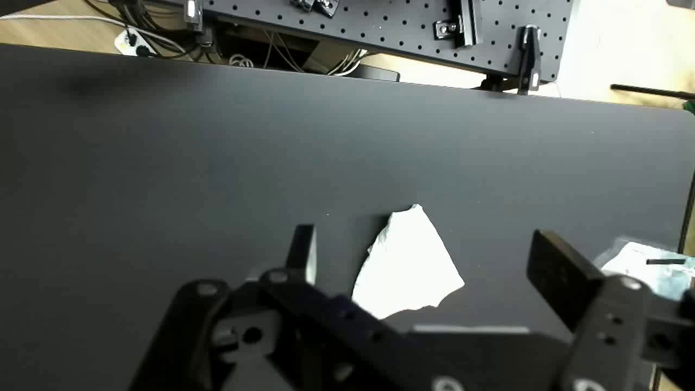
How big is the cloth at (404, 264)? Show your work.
Physical size ≈ 17.3 cm
Edges: (353, 292), (443, 244)
Size in pixels = √((443 - 353)² + (292 - 244)²) = 102 px
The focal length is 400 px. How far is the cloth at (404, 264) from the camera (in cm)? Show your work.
Depth = focal length · physical size / size in pixels = 400 · 17.3 / 102 = 67.8 cm
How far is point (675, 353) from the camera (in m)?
0.113
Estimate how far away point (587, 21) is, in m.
1.565
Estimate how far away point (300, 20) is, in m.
0.570
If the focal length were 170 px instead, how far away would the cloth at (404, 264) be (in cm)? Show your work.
Depth = focal length · physical size / size in pixels = 170 · 17.3 / 102 = 28.8 cm
